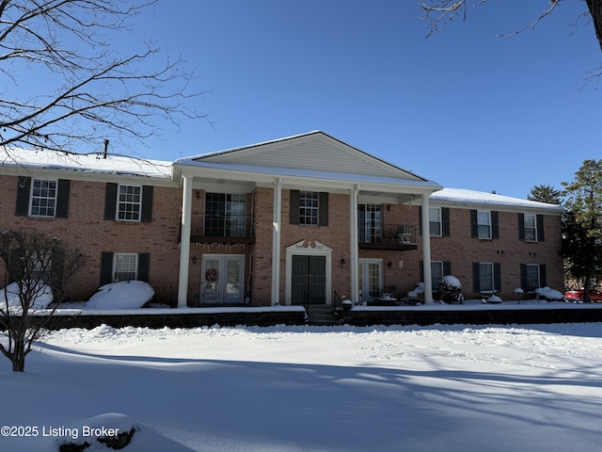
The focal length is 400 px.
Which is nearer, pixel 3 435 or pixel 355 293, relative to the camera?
pixel 3 435

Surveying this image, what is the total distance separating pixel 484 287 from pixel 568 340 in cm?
904

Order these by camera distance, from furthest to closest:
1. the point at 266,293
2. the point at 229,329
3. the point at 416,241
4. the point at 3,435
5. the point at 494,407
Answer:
the point at 416,241, the point at 266,293, the point at 229,329, the point at 494,407, the point at 3,435

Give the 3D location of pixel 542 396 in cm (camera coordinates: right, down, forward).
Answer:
(280, 198, 464)

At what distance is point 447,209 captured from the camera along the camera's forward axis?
787 inches

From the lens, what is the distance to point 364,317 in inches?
550

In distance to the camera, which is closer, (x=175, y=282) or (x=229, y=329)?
(x=229, y=329)

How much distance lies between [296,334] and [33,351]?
20.2ft

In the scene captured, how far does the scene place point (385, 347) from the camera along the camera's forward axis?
9.02 metres

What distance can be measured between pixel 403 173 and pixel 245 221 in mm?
6966

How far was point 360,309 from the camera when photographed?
14.0 meters

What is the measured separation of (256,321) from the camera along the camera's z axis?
1284 cm

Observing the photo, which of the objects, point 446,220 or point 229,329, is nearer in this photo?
point 229,329

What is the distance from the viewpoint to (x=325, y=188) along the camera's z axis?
1666cm

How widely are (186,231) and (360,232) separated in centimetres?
820

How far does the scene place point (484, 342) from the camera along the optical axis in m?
10.5

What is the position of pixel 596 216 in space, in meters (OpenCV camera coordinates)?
(15.65, -0.52, 21.16)

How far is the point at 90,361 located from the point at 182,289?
740 centimetres

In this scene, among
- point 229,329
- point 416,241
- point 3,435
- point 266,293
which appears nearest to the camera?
point 3,435

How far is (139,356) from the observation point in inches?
289

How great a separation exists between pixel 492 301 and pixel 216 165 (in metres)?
13.8

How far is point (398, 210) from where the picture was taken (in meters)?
19.2

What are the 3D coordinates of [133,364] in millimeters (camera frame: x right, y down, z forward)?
(-2495, 2062, 5945)
